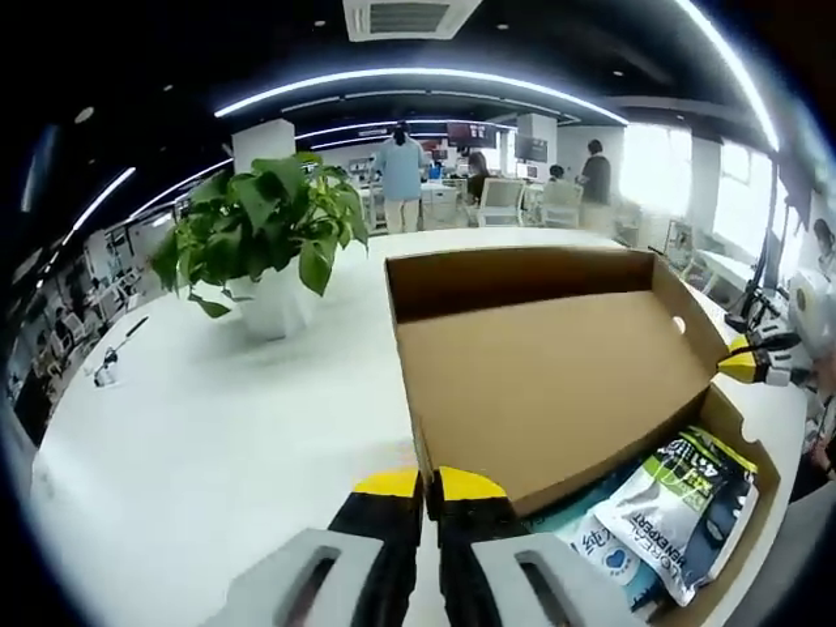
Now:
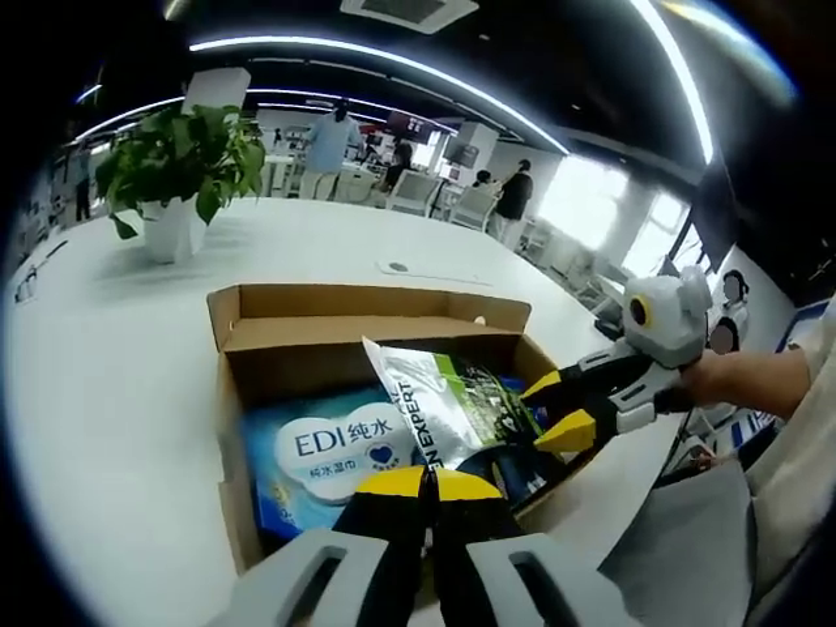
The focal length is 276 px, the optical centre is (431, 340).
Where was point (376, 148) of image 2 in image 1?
[444, 162]
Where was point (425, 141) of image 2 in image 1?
[493, 145]
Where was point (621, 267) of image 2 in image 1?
[713, 233]
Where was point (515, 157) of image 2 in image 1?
[580, 140]
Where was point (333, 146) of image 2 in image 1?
[405, 171]
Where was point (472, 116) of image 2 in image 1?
[523, 109]
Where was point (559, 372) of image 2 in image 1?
moved
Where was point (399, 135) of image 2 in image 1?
[461, 144]
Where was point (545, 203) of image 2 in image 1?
[622, 180]
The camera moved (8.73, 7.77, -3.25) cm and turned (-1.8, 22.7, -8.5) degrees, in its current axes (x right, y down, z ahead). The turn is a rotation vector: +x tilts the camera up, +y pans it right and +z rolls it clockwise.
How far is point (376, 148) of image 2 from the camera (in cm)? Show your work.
Same point in image 1: (444, 162)
Lens distortion: too large to triangulate
Depth by eye ~ 426.1 cm
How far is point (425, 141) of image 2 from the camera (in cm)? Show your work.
Same point in image 1: (493, 145)
Lens distortion: too large to triangulate
Depth by eye ~ 262.8 cm
